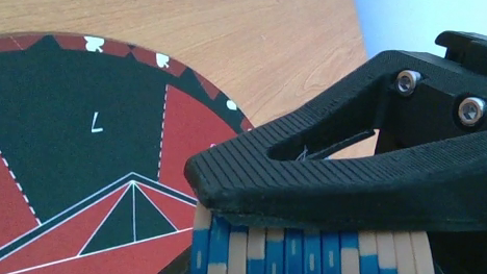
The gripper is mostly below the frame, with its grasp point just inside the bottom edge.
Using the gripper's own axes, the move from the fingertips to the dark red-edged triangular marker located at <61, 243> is 5.7 in to the left, 3.7 in down and 4.4 in forward.
